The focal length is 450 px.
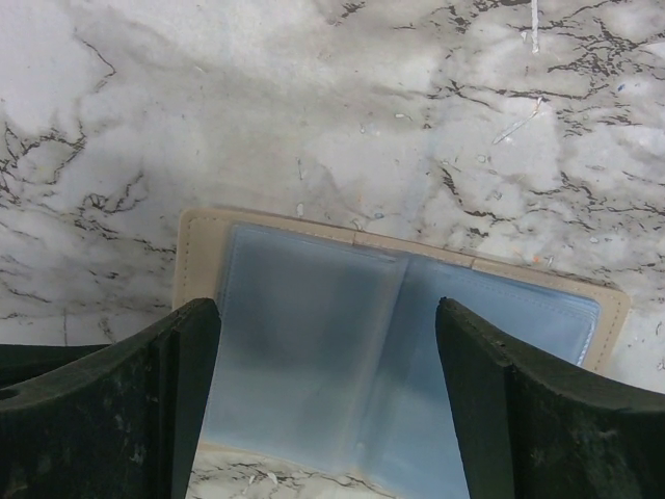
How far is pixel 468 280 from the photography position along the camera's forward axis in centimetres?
16.3

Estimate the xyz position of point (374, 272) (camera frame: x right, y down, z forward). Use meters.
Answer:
(0.015, 0.008, 0.163)

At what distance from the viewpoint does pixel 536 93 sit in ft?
0.470

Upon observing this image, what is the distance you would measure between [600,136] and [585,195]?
2.0 centimetres

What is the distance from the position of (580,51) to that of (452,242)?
72 millimetres

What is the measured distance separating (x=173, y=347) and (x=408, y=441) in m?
0.112

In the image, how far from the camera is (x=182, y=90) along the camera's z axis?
155mm

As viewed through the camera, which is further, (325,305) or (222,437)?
(222,437)

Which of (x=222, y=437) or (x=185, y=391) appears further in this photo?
(x=222, y=437)

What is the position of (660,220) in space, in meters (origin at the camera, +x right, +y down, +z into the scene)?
(0.112, -0.010, 0.150)

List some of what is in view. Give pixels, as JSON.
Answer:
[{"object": "pale blue clear pockets", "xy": [314, 343]}]

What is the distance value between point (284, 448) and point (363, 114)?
0.448 feet

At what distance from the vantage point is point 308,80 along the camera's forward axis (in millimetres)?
150

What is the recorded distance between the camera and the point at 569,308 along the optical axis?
16.2 centimetres

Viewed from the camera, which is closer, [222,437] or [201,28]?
[201,28]

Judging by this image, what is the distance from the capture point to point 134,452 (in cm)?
9.0

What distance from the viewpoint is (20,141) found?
6.52 inches

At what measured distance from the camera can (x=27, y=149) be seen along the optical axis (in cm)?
16.6
